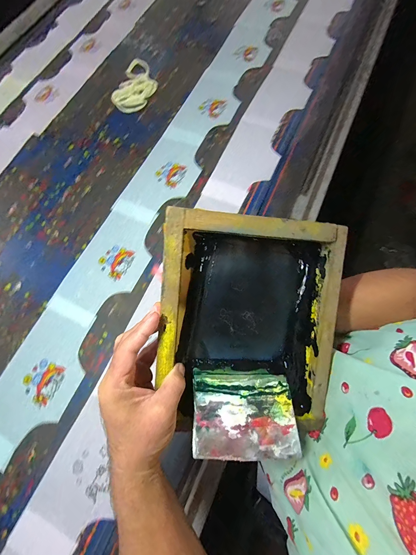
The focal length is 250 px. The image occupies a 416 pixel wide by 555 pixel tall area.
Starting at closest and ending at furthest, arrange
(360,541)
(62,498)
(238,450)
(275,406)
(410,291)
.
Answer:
1. (360,541)
2. (238,450)
3. (275,406)
4. (410,291)
5. (62,498)

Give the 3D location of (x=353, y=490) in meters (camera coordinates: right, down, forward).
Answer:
(0.140, 0.205, 0.239)

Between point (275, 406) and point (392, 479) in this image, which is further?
point (275, 406)

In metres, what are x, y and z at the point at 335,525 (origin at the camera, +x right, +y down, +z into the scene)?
(0.119, 0.232, 0.233)

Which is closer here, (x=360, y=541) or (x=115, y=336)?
(x=360, y=541)

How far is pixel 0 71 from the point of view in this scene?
1.038m

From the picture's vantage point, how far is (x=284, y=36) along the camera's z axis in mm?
849

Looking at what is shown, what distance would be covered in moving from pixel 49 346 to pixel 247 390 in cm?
45.3

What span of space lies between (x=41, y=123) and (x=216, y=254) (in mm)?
845

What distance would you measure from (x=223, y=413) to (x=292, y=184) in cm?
59.5

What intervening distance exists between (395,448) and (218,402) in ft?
0.584

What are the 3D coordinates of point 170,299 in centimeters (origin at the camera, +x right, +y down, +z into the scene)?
(-4.3, 2.5, 29.1)

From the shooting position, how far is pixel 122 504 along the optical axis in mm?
252

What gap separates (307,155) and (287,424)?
27.04 inches

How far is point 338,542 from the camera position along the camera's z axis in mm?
224

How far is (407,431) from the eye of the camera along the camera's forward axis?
0.741 feet

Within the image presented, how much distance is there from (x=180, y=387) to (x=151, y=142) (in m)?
0.706

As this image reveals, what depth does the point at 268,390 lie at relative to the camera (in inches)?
12.85

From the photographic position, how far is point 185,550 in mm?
268

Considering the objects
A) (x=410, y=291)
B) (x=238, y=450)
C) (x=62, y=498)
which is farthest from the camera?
(x=62, y=498)

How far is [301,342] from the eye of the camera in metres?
0.353

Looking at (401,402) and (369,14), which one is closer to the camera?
(401,402)

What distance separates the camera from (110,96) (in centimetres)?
80.8
